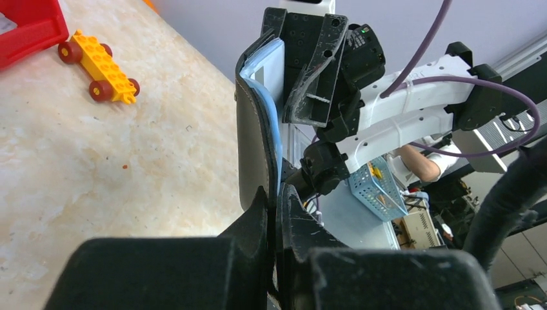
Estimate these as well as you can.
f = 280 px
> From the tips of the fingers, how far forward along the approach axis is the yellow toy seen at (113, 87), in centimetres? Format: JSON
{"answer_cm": 22.3}
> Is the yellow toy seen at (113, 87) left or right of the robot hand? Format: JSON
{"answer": "left"}
